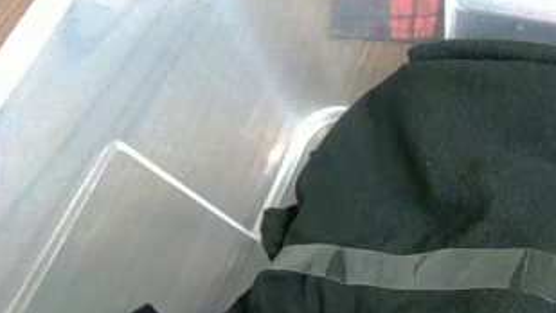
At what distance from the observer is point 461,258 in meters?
0.153

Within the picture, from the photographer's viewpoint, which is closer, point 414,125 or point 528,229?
point 528,229

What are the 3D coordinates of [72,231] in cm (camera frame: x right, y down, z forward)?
(-5.8, 2.2, 18.4)

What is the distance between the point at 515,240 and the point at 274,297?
0.075 m

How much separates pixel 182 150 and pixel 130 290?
51mm

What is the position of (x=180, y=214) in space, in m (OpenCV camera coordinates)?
(-0.034, 0.022, 0.221)

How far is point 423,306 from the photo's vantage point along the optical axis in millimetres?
150

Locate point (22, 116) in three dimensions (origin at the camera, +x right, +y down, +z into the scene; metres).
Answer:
(-0.064, -0.010, 0.169)

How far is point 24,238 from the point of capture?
172mm

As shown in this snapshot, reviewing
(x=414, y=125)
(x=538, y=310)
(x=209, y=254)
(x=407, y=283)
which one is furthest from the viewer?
(x=209, y=254)

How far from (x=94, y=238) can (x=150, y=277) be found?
2.9 centimetres

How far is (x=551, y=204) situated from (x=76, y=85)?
0.136 m

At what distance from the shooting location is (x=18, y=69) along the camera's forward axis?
169 mm

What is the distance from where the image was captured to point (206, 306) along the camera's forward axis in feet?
0.781

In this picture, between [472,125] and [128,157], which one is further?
[128,157]

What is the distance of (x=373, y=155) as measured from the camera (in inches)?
7.69

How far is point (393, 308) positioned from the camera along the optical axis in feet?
0.510

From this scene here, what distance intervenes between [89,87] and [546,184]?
0.133 metres

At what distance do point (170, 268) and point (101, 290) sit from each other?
30 millimetres

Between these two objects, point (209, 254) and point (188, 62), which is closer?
point (188, 62)

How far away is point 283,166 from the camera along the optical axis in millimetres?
275

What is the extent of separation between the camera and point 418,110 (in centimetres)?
18.7

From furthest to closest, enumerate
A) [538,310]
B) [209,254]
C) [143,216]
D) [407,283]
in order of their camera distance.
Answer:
[209,254] > [143,216] > [407,283] > [538,310]
